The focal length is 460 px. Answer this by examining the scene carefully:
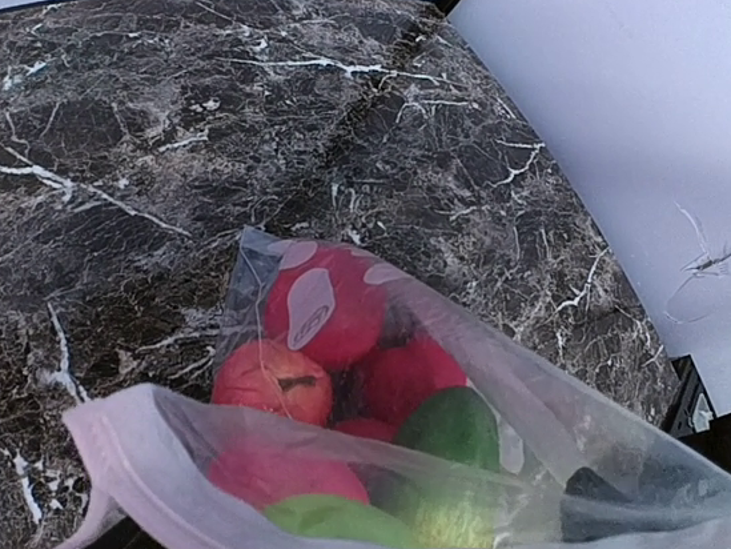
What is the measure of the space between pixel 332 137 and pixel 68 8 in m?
0.289

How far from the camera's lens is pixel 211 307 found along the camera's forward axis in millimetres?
284

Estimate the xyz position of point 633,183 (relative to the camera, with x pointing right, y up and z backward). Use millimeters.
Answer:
(399, 134, -591)

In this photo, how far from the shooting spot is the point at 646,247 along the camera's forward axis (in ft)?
1.989

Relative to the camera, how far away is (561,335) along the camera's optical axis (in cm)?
44.6

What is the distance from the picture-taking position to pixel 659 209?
0.573 metres

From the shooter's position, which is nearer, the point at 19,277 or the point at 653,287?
the point at 19,277

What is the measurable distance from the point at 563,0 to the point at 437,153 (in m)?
0.380

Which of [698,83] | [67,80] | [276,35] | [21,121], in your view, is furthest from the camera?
[698,83]

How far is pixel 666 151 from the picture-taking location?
1.757 feet

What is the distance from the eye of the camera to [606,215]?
641mm

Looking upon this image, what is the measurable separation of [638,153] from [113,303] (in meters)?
0.666

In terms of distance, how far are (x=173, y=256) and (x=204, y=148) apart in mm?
96

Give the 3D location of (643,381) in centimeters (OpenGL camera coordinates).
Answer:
(35.3, -13.9, -49.7)

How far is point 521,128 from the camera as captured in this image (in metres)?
0.589

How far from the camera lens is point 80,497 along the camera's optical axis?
19.8cm

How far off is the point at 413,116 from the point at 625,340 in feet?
1.237

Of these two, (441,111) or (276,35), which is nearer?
(276,35)

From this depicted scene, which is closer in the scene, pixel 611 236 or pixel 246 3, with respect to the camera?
pixel 246 3

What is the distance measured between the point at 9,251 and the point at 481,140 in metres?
0.488

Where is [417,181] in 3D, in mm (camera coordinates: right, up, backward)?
(50, 88, -430)

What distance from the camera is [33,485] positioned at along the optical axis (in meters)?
0.187

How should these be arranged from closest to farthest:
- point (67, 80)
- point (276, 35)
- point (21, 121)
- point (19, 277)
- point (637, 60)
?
point (19, 277) < point (21, 121) < point (67, 80) < point (276, 35) < point (637, 60)
